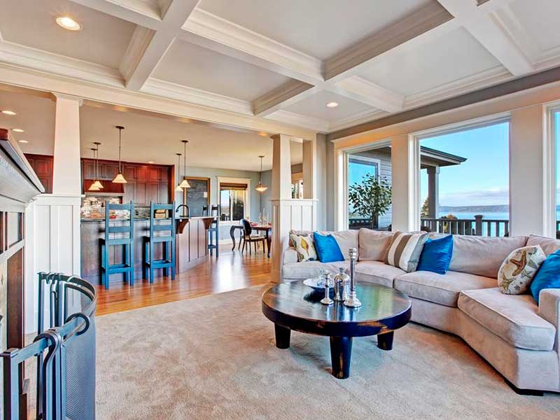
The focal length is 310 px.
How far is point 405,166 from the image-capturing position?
4.38m

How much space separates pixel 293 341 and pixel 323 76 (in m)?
2.65

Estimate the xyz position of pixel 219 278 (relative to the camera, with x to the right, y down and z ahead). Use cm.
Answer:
(-101, 114, 512)

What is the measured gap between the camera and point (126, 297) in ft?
13.3

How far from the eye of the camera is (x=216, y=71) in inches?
131

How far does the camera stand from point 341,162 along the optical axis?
539cm

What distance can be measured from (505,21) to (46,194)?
443 cm

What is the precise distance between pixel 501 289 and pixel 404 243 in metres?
1.20

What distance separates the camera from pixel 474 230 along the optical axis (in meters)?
3.88

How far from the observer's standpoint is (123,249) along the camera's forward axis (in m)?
4.96

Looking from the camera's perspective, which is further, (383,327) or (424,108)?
(424,108)

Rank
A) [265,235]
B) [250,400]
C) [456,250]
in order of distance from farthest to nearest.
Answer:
1. [265,235]
2. [456,250]
3. [250,400]

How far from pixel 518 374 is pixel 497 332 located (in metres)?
0.25

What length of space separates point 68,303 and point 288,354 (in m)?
1.63

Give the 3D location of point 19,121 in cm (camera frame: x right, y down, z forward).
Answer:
(-425, -145, 501)

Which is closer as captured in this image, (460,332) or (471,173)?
(460,332)

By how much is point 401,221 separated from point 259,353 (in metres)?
2.94

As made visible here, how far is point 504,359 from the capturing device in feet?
6.62

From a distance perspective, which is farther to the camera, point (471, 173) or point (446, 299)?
point (471, 173)

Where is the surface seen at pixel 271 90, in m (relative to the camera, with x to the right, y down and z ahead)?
(-0.10, -1.52, 3.90)

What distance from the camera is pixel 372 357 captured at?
235cm

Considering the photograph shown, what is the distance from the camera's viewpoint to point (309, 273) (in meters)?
3.86

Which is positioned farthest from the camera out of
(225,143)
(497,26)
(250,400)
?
(225,143)
